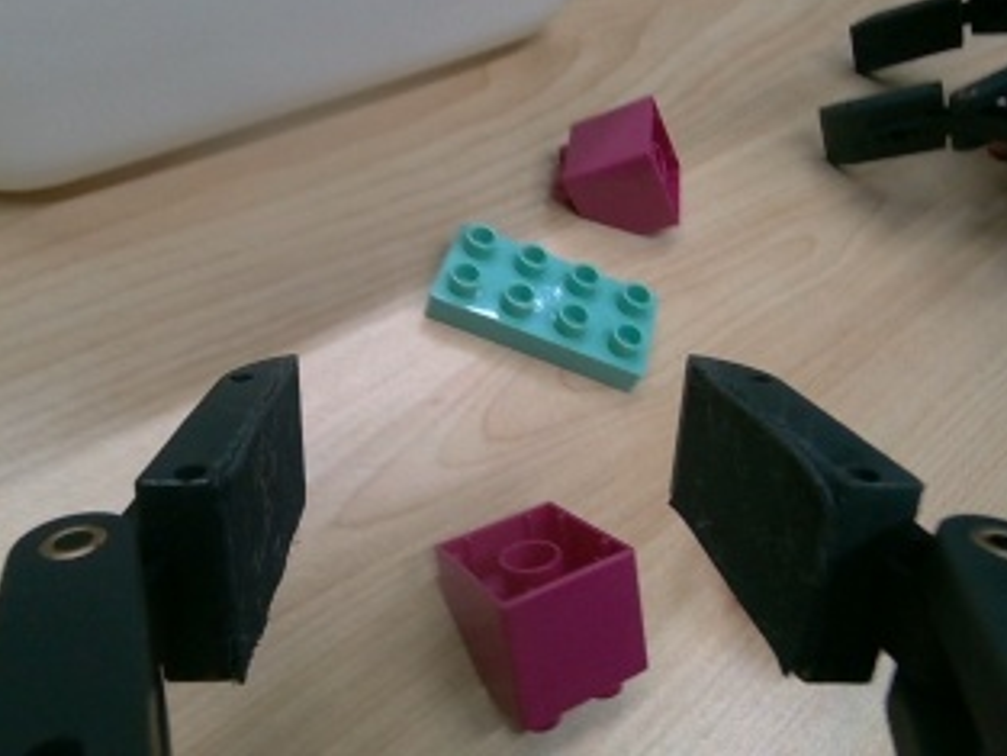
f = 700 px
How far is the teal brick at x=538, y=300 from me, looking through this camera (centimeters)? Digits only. 20.0
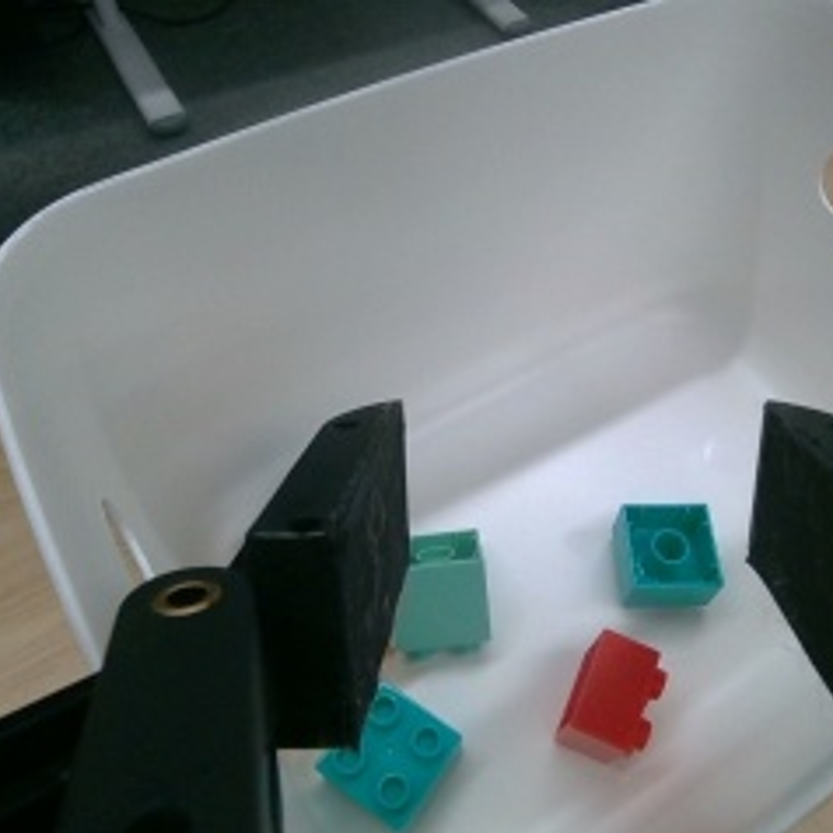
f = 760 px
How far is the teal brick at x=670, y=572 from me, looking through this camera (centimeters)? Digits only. 26.0
